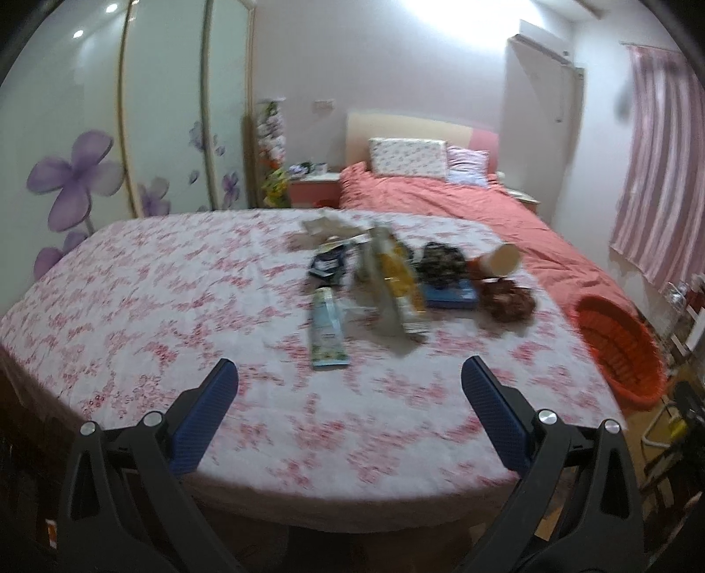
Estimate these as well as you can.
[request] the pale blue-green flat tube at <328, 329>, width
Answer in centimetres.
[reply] approximately 3.4 cm
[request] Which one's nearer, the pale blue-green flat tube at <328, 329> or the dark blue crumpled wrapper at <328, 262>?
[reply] the pale blue-green flat tube
